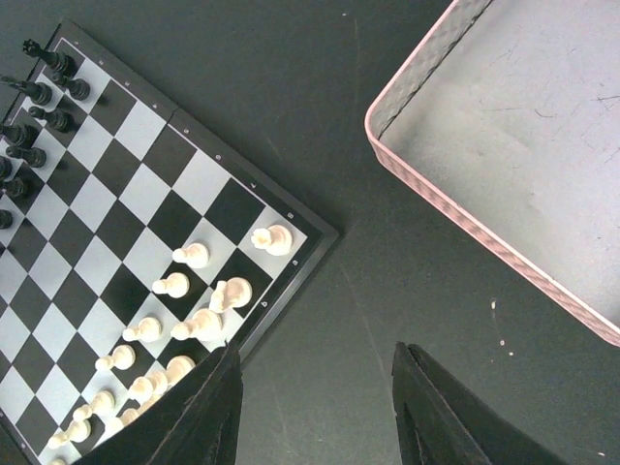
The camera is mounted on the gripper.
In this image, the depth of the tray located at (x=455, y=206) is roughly 6.7 inches.
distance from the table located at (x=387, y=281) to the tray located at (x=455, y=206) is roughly 2.7 inches
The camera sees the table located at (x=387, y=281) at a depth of 8.8 inches.
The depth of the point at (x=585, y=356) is 7.5 inches.
